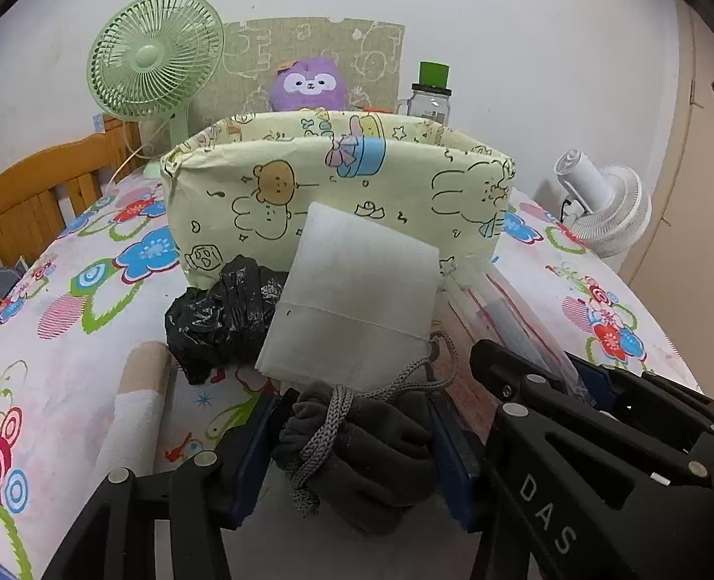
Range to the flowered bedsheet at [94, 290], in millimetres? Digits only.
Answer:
191
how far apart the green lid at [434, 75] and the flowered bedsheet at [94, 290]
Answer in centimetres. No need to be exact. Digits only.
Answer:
57
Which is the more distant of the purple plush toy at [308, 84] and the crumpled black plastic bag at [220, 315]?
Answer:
purple plush toy
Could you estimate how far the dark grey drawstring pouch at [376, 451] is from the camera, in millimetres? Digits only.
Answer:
88
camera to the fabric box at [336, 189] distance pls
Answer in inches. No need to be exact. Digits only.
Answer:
6
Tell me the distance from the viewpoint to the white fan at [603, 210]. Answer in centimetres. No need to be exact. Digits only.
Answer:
57
